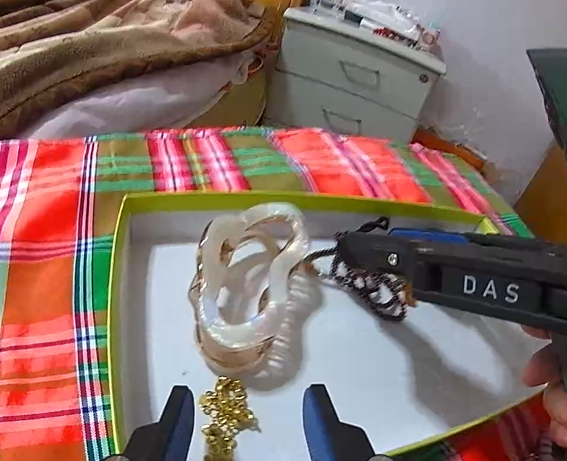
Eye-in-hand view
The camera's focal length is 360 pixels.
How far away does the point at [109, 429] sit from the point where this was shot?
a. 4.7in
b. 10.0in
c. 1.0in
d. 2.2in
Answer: a
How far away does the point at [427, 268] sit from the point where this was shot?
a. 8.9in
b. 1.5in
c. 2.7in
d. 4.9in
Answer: d
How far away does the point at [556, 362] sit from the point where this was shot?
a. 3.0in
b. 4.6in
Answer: b
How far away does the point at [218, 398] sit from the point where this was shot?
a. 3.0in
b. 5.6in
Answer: b
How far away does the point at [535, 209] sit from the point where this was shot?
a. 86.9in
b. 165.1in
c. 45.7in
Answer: c
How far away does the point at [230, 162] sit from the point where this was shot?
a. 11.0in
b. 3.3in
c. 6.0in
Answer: a
